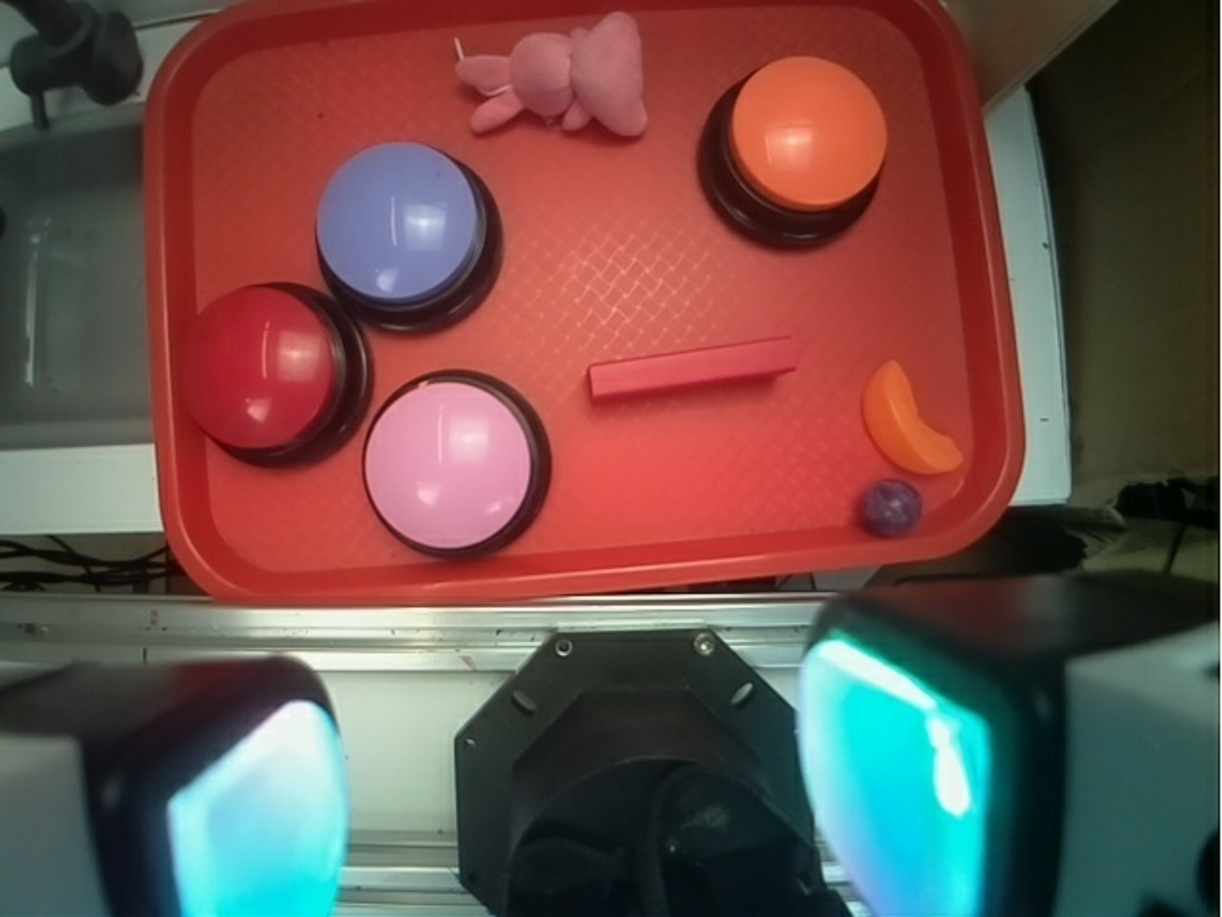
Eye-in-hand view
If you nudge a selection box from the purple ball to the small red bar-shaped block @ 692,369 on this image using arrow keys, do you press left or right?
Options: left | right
left
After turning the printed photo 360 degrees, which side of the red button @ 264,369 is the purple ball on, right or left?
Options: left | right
right
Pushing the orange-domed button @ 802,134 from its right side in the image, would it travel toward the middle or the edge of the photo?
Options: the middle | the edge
the middle
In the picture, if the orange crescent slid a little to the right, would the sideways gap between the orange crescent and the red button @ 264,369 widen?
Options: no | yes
yes
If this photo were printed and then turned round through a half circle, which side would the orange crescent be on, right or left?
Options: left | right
left
